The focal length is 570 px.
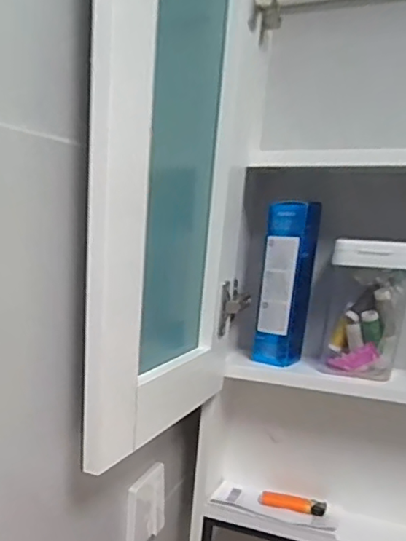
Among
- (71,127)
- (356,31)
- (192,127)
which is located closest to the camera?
(71,127)

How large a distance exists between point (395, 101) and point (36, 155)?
0.641 m

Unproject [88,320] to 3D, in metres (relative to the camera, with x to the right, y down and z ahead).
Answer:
(-0.083, 0.036, 0.411)

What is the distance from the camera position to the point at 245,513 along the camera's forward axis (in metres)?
0.700

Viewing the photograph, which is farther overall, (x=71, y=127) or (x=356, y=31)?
(x=356, y=31)

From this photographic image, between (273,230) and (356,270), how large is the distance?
0.355 feet

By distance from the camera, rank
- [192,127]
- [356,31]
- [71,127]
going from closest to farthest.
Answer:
1. [71,127]
2. [192,127]
3. [356,31]

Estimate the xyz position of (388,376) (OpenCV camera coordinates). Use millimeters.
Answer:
(205, 124, 676)

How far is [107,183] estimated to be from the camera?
40.2 centimetres

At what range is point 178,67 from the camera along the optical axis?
23.98 inches

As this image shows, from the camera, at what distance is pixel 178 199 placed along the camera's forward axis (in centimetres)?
63.2

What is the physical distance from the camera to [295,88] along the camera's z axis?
80.6 cm

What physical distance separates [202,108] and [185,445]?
410 millimetres

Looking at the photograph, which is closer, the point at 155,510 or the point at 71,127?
the point at 71,127

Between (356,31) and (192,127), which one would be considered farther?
(356,31)

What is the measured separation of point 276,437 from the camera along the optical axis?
0.767 metres

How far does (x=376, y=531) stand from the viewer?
2.330 ft

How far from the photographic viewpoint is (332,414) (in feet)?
2.416

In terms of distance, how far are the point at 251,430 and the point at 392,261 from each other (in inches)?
11.11

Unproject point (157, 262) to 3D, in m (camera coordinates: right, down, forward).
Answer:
(-0.051, -0.006, 0.647)

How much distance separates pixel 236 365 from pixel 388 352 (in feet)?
0.545

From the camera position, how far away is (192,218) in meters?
0.632

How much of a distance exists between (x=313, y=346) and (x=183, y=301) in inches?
7.51
